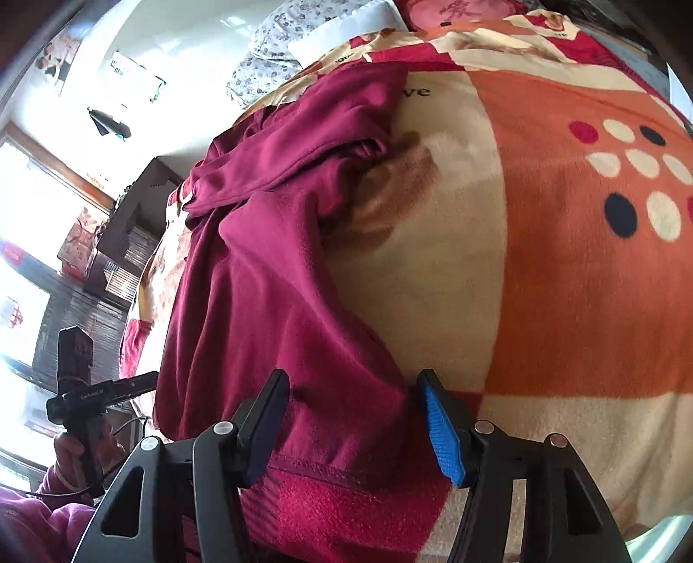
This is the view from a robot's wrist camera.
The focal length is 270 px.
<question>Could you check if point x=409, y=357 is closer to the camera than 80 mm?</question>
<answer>no</answer>
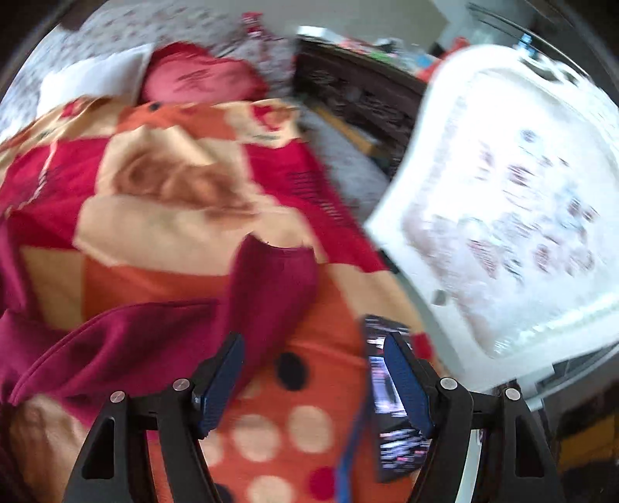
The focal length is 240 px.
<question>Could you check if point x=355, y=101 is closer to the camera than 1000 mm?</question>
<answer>yes</answer>
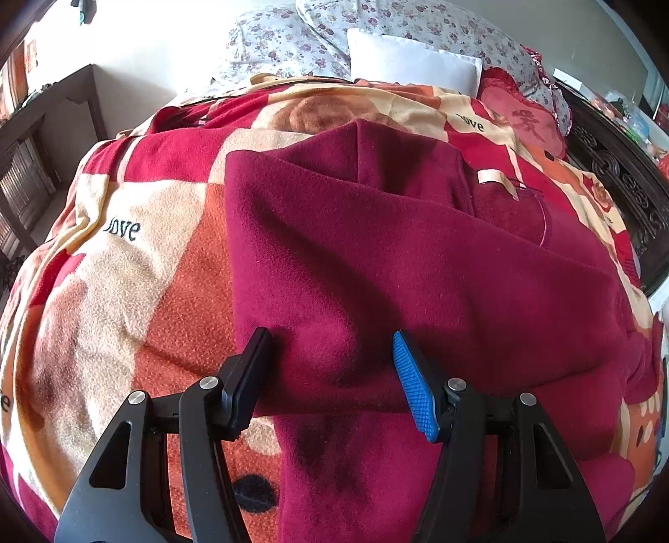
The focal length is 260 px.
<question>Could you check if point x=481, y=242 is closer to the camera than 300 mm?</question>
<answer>yes</answer>
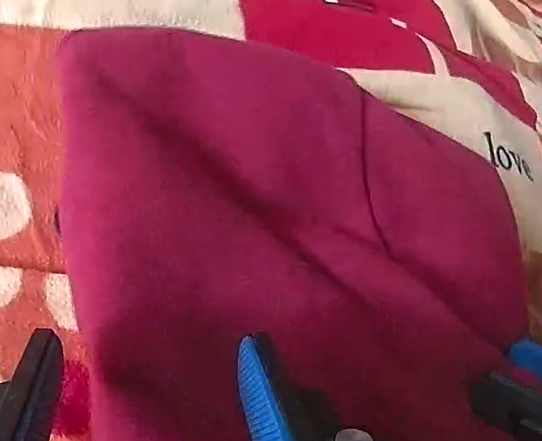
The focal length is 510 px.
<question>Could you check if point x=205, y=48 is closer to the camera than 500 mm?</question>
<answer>yes</answer>
